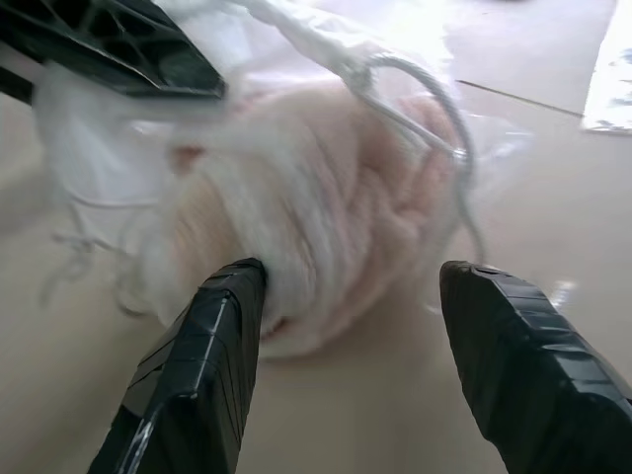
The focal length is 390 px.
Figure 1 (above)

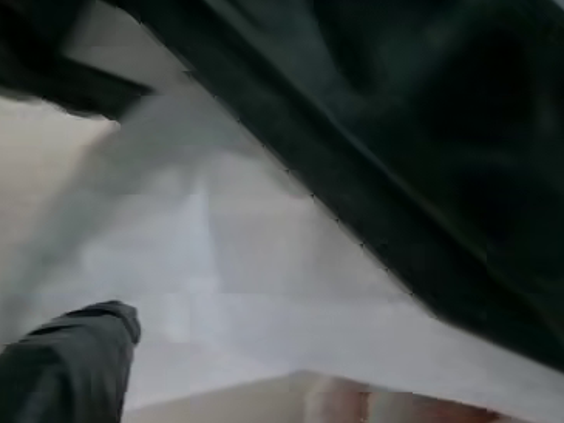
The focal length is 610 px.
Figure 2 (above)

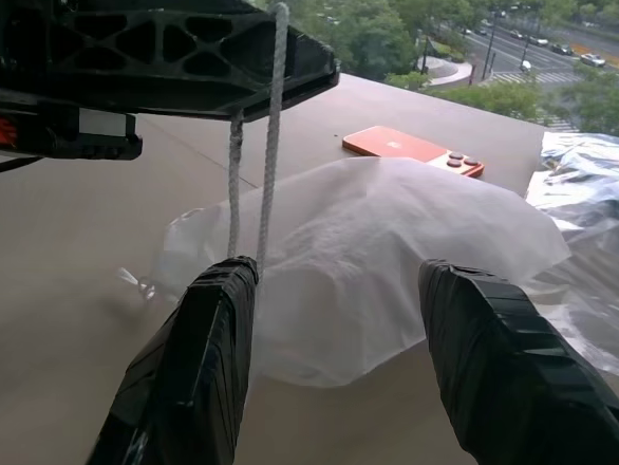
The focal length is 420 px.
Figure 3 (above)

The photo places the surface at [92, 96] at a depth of 10.5cm.
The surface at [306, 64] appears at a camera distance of 9.5cm.
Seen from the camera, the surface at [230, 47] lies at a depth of 9.3cm.
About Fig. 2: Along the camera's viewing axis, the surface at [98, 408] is 7.4cm out.
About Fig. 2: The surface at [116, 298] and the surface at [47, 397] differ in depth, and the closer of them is the surface at [47, 397].
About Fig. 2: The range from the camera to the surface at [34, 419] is 5.9cm.
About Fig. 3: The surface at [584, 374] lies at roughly 6.0cm from the camera.
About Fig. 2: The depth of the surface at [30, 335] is 7.9cm.
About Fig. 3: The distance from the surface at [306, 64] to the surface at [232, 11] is 2.0cm.
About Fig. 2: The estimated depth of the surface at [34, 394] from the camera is 6.2cm.
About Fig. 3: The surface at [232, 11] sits 9.2cm from the camera.
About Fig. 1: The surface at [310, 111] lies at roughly 9.9cm from the camera.
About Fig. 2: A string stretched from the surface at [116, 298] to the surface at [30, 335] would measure 2.1cm.
